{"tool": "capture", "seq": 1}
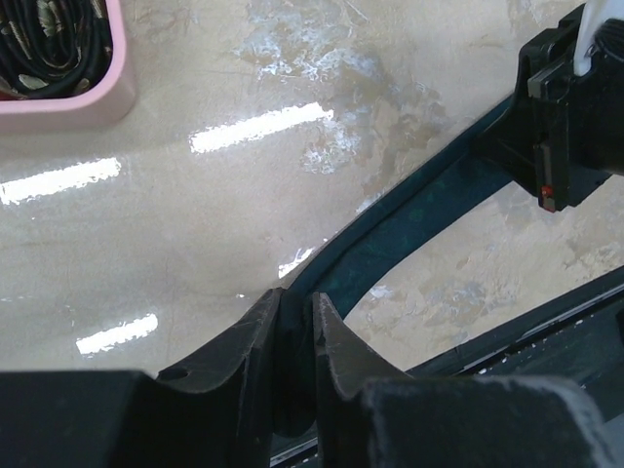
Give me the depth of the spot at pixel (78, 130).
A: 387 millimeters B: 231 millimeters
B
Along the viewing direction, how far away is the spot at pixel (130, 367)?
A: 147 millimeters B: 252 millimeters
B
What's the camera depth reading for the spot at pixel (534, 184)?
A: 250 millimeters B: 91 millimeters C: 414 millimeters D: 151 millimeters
A
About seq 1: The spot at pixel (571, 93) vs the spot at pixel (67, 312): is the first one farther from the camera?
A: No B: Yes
A
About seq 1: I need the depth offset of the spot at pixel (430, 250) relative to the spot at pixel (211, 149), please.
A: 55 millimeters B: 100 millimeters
A
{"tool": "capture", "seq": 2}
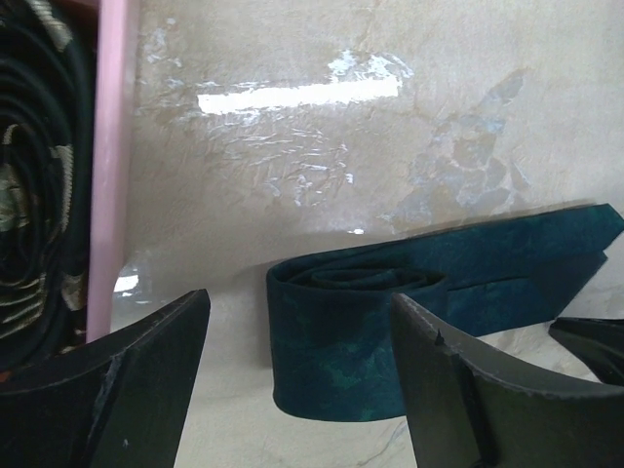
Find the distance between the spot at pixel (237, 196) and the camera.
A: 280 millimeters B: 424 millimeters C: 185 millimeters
C
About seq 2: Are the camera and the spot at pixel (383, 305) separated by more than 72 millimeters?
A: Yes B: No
A
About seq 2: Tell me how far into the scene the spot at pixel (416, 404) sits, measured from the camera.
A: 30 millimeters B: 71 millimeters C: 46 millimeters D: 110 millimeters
D
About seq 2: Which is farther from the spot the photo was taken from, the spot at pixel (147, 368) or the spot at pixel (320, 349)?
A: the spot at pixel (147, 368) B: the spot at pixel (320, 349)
B
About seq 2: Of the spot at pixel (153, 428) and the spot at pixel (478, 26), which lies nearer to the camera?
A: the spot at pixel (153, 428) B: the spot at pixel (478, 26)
A
